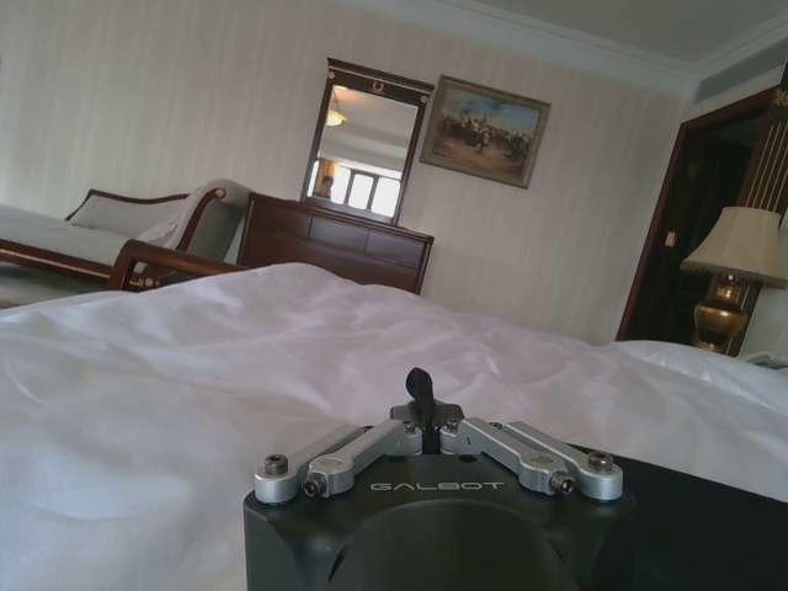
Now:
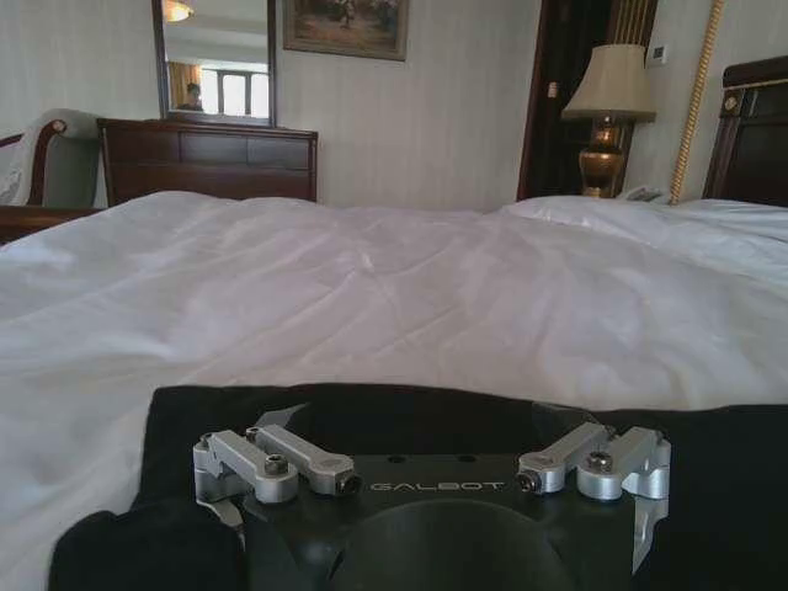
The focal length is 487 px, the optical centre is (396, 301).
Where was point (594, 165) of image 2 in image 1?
[710, 320]
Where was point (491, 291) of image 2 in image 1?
[622, 423]
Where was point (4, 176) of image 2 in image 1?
[163, 225]
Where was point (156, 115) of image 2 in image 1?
[297, 197]
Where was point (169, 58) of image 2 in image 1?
[320, 154]
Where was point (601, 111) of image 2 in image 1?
[726, 269]
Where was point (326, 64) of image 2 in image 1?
[454, 180]
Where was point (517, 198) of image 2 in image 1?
[619, 336]
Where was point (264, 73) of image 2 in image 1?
[392, 178]
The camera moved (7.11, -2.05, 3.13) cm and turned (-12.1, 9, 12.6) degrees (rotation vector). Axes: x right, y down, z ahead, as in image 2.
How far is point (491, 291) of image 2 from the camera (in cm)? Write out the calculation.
Same point in image 1: (622, 423)
Lens distortion: small
With the camera's turn undone = (622, 423) rotated by (12.1, -9, -12.6) degrees = (540, 275)
Shift in x = 540 - 491 = 49 px
Pixels from centre = 540 - 396 = 144 px
Depth = (focal length * move right - pixels from centre * move ahead) / shift = (487 * 7.11 - 144 * 3.13) / 49 = (3462.57 - 450.72) / 49 = 3011.85 / 49 = 61.5 cm
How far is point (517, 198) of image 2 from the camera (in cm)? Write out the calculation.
Same point in image 1: (619, 336)
Lens distortion: small
With the camera's turn undone = (619, 336) rotated by (12.1, -9, -12.6) degrees = (526, 195)
Shift in x = 526 - 517 = 9 px, too small to triangulate
Depth by eye: about 371.5 cm
